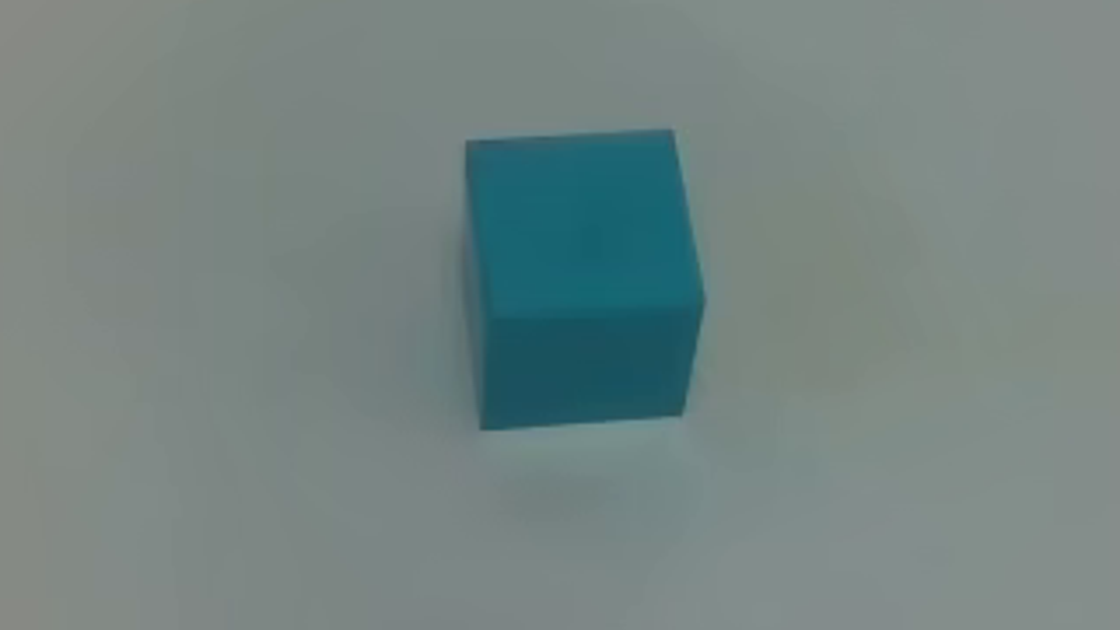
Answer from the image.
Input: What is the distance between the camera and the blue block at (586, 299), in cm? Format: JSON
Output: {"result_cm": 37.0}
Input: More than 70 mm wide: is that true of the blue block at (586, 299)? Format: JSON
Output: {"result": false}
